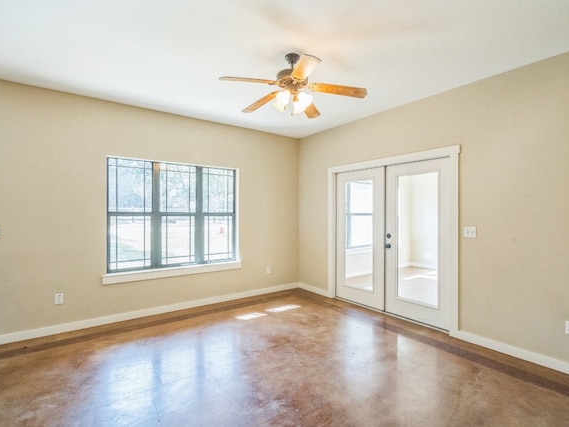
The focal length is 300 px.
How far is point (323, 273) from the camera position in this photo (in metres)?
5.25

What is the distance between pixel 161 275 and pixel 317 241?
2588 millimetres

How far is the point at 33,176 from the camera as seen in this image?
3.49 meters

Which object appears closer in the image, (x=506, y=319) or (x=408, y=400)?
(x=408, y=400)

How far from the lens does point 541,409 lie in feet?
7.09

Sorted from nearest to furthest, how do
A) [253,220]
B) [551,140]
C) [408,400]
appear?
[408,400]
[551,140]
[253,220]

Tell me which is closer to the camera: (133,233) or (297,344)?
(297,344)

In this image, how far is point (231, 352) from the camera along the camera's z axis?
3113 mm

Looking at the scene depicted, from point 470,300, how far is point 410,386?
1389 mm

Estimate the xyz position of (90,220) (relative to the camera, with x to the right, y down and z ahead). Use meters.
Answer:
(-2.41, 0.09, 3.82)

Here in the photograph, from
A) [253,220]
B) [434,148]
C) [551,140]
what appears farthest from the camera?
[253,220]

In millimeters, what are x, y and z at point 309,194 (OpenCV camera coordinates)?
(464, -349, 5545)

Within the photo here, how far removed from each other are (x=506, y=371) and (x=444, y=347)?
57cm

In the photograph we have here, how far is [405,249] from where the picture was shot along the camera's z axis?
13.2 ft

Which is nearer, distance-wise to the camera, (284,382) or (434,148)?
(284,382)

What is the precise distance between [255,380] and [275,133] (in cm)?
402

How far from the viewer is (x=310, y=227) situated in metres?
5.53

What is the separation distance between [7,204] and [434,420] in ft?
14.8

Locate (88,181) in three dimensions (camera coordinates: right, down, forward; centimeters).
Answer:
(-242, -40, 381)

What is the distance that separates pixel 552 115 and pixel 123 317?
5280 millimetres

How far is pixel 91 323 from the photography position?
3812mm

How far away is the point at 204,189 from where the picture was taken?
482cm

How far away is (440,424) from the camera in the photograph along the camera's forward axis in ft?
6.64
